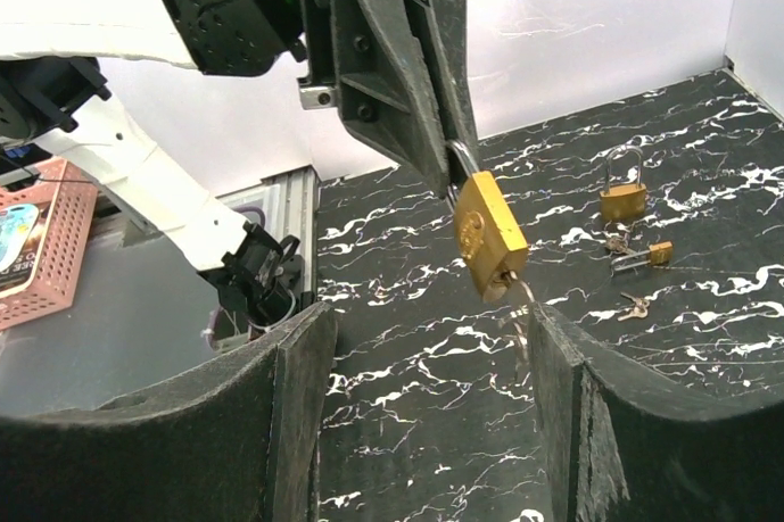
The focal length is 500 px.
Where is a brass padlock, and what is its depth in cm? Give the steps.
Position in the image: (492, 243)
Edge pixels: (465, 184), (509, 283)
Size in pixels = sqrt((509 - 465)^2 + (283 - 184)^2) = 108 px
Physical size ≈ 3.6 cm
Depth = focal length * physical size / size in pixels = 500 * 3.6 / 108 = 16.7 cm
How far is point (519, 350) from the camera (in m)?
0.558
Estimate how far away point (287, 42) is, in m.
0.288
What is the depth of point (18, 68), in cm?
38.0
